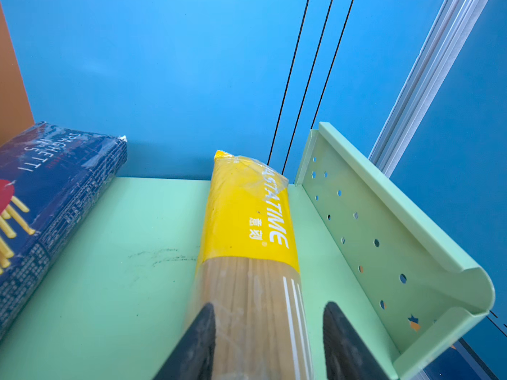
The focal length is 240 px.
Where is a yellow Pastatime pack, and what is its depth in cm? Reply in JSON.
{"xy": [248, 226], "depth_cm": 17.7}
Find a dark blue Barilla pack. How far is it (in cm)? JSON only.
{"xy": [11, 208], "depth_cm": 14.1}
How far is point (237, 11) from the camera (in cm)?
30.7
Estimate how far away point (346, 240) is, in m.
0.226
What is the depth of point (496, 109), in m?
0.373
